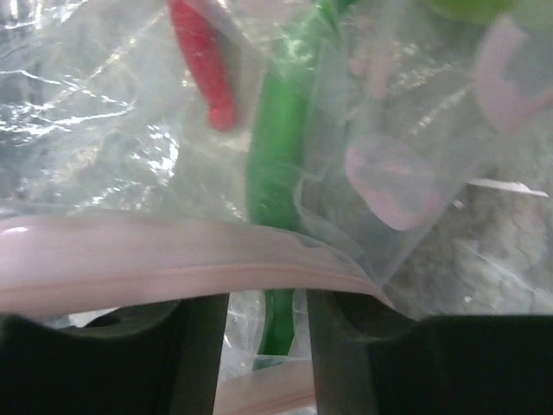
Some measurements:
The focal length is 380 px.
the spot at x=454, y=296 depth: 5.4 in
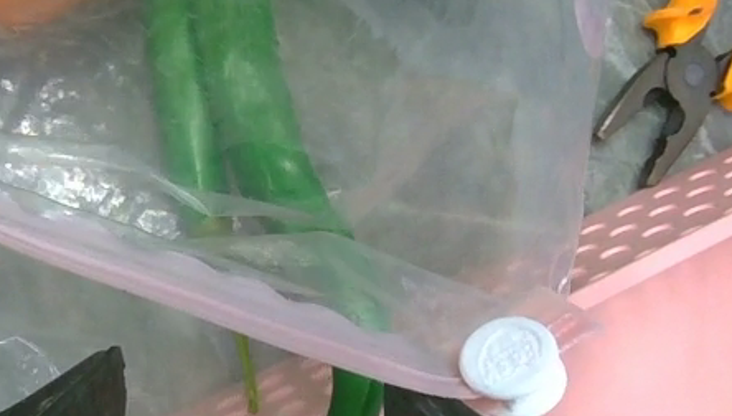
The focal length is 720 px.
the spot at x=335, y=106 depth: 9.5 in
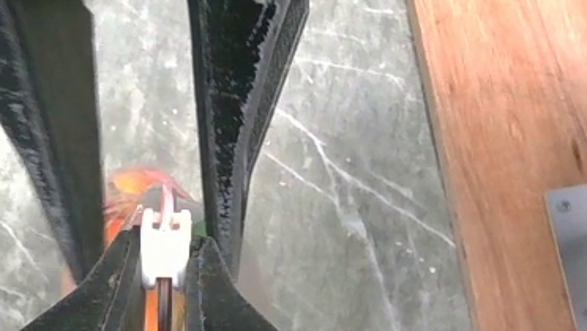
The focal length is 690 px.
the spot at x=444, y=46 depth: 20.0 in
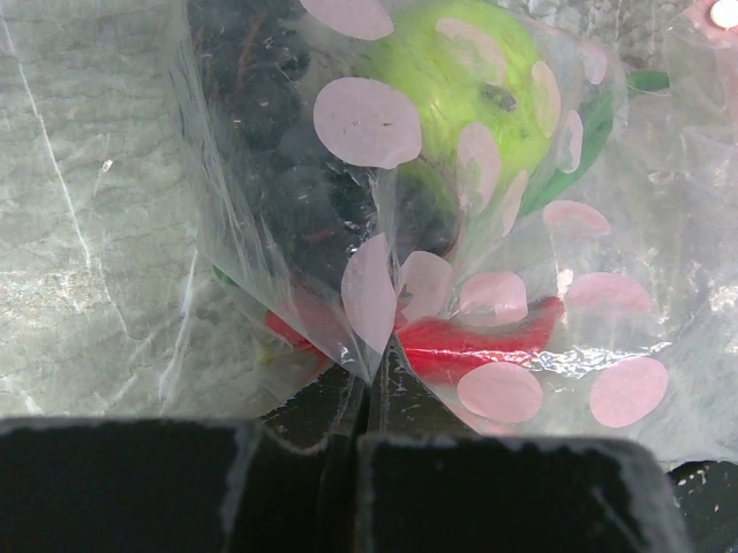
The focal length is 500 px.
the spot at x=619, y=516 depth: 1.2 in
